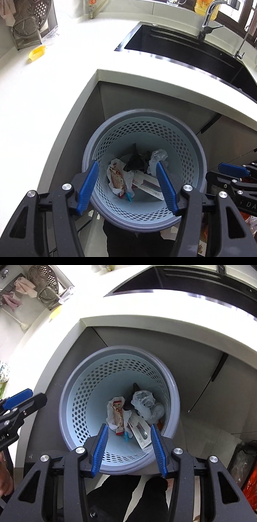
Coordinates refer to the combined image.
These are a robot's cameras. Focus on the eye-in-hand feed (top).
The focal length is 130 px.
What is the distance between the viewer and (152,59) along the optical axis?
11.29 inches

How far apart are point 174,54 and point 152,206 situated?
2.324ft

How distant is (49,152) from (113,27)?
1.785 feet

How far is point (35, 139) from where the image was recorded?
0.169 m

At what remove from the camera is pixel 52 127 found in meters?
0.182

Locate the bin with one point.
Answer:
[194, 136]

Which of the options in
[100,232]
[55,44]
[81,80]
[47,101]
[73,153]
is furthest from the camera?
[100,232]

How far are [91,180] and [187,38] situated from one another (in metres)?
0.717

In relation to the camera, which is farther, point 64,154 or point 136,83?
point 136,83

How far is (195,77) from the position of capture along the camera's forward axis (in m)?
0.268

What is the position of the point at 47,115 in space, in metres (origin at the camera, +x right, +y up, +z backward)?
(-0.144, 0.024, -0.192)

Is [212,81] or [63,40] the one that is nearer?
[212,81]

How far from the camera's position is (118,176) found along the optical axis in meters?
0.404

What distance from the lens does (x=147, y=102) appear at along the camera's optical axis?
34.2cm

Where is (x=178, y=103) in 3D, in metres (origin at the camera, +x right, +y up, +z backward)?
(0.132, 0.068, -0.315)

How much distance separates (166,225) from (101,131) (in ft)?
0.747

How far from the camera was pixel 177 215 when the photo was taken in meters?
0.061

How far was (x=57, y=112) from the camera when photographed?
195 mm
